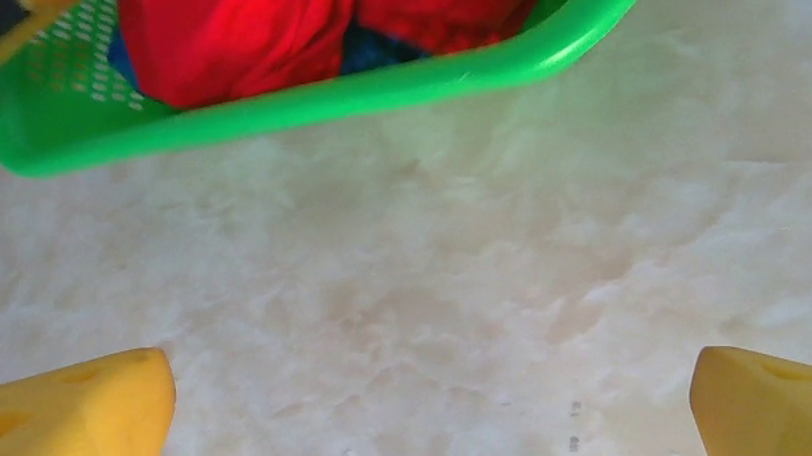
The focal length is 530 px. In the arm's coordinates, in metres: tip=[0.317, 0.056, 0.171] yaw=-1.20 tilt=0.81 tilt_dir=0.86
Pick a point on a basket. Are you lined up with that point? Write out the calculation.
Basket: at (70, 114)
Where the gripper would land if it went straight down: (591, 330)
Gap right in the picture: about -0.283 m
Gap up in the picture: about 0.124 m
Picture right, in the arm's axes = (cos(yaw), sin(yaw)) = (cos(-1.20), sin(-1.20)) = (0.362, -0.932)
Picture up, in the arm's axes = (-sin(yaw), cos(yaw)) = (0.932, 0.362)
Move = gap right * picture right + gap up * picture up = -0.283 * (0.362, -0.932) + 0.124 * (0.932, 0.362) = (0.013, 0.309) m
Target = tip + move = (0.317, 0.056) + (0.013, 0.309) = (0.330, 0.365) m
Distance to move = sqrt(0.013^2 + 0.309^2) = 0.309 m
Lined up (within 0.02 m)? 0.309 >= 0.02, so no
